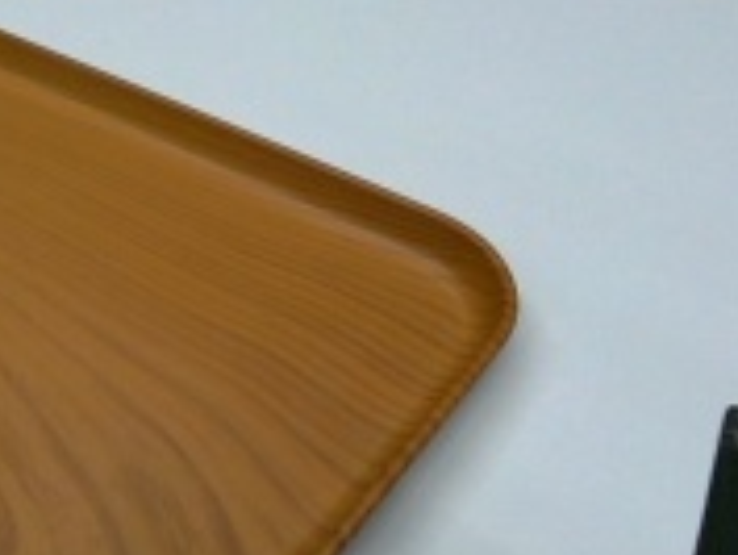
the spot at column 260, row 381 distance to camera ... 20.9 centimeters
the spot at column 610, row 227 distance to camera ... 27.7 centimeters
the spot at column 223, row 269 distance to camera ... 23.8 centimeters
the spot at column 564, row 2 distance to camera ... 38.5 centimeters
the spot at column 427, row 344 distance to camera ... 22.6 centimeters
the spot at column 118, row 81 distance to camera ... 28.9 centimeters
